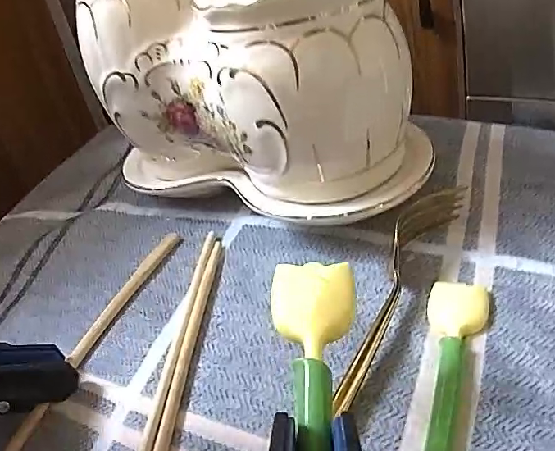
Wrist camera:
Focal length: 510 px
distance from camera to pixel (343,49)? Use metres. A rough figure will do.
About 0.18 m.

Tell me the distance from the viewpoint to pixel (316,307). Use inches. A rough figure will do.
About 5 in.

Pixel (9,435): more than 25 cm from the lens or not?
No.

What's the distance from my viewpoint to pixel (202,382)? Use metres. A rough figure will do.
About 0.19 m.

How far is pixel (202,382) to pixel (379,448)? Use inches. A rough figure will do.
About 3 in.

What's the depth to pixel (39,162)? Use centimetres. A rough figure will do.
About 57 cm.

